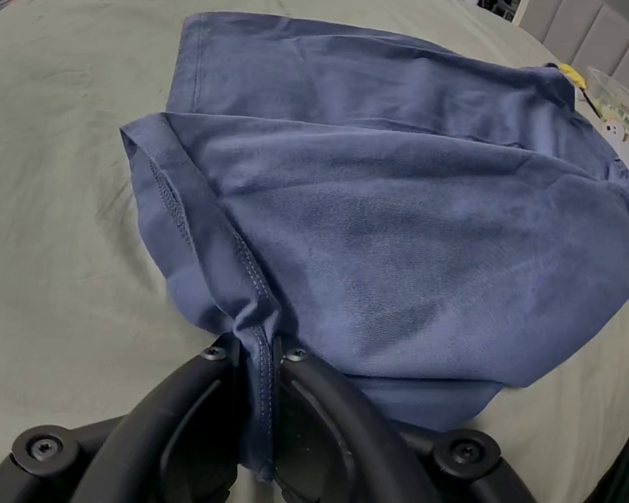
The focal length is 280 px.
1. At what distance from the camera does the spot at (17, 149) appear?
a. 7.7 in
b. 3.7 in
b
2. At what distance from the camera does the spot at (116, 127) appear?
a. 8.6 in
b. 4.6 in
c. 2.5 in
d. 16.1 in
b
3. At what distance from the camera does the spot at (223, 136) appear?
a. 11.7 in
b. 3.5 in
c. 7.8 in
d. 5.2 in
d
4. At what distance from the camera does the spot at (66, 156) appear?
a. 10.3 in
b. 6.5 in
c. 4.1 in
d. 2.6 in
c
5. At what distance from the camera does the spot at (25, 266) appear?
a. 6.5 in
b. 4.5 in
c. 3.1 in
c
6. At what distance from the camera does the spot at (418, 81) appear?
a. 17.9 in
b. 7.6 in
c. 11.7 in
b
